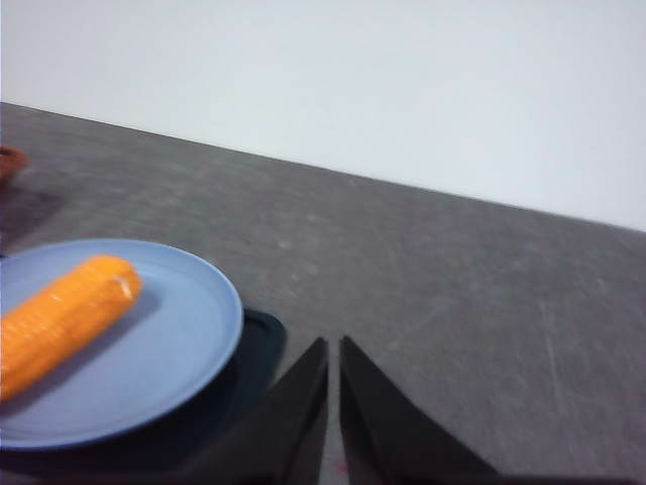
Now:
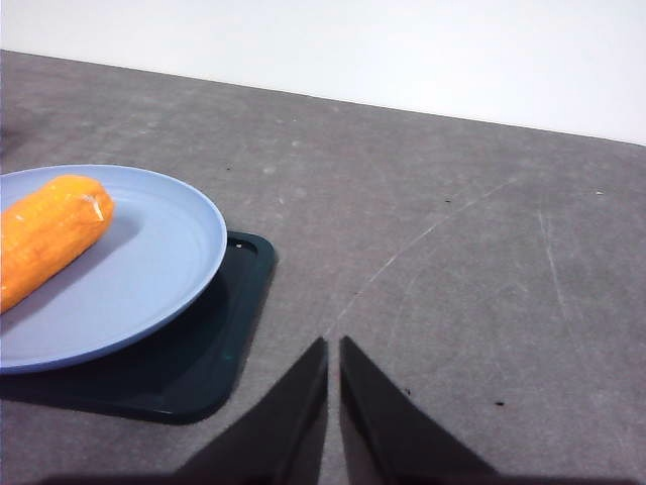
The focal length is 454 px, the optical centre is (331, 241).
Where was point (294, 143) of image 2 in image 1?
[310, 218]
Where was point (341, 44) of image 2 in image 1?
[359, 125]
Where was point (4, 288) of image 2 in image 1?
[34, 365]
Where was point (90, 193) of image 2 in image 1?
[120, 274]
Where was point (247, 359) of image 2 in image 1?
hidden
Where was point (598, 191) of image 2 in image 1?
[599, 280]
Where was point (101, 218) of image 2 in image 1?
[128, 297]
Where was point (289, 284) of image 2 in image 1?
hidden
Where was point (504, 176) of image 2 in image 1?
[509, 260]
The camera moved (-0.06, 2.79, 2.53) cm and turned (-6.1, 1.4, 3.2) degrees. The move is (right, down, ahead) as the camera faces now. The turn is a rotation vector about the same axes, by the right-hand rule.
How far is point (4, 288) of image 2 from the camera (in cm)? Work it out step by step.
Same point in image 1: (34, 365)
Lens distortion: small
With the camera's turn undone = (34, 365) rotated by (6.1, -1.4, -3.2) degrees = (32, 332)
Disparity in y = 332 - 288 = 44 px
Pixels from centre = 332 - 241 = 91 px
Depth = (focal length · move down - pixels from centre · move ahead) / disparity = (454 · 2.79 - 91 · 2.53) / 44 = (1266.66 - 230.23) / 44 = 1036.43 / 44 = 23.6 cm
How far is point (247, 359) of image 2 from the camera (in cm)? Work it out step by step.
Same point in image 1: hidden, so can't triangulate
Depth ≈ 26.2 cm
